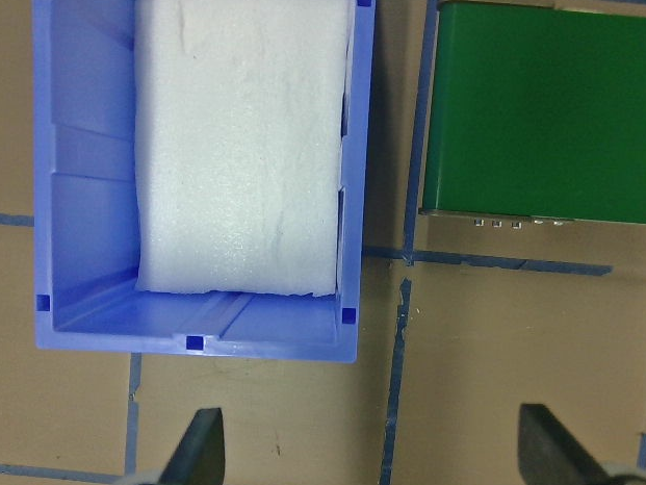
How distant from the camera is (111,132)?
0.36 metres

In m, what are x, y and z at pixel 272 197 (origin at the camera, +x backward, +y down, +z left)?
(-0.392, -0.037, 0.041)

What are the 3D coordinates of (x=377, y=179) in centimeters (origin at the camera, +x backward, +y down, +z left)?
(-42.2, -5.5, -4.7)

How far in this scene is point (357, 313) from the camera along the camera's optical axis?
29.3 centimetres

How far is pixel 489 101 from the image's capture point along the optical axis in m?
0.35

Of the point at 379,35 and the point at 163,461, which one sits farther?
the point at 163,461

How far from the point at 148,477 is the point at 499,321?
35.4 centimetres

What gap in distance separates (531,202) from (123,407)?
15.47 inches

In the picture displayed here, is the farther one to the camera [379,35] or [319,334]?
[379,35]

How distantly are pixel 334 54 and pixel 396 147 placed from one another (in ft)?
0.31

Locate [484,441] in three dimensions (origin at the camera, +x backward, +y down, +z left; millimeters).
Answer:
(-442, 184, -149)

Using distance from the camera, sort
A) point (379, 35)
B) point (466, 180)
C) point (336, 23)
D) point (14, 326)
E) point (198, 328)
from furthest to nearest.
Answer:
point (14, 326) → point (379, 35) → point (336, 23) → point (466, 180) → point (198, 328)

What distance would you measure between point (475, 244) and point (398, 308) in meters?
0.09

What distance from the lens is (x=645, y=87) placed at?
344 mm

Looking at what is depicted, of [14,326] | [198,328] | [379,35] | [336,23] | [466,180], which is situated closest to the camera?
[198,328]

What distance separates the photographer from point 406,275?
429 millimetres

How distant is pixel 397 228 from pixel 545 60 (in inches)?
6.74

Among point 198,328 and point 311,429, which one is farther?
point 311,429

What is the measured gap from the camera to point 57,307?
0.992 ft

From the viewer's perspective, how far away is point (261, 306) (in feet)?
1.23

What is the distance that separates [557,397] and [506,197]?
21.1 centimetres

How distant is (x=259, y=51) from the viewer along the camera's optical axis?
1.259ft

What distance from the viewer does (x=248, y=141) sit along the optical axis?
15.30 inches
